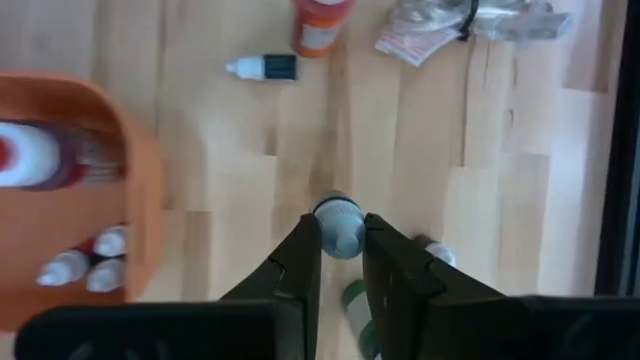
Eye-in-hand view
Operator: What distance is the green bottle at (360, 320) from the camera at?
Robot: approximately 8.2 inches
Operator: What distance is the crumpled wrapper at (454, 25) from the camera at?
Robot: approximately 8.9 inches
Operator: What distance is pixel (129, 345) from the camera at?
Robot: approximately 1.4 inches
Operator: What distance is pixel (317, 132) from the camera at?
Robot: approximately 9.7 inches
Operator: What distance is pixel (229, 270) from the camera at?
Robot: approximately 9.7 inches
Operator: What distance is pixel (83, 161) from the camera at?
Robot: approximately 6.5 inches
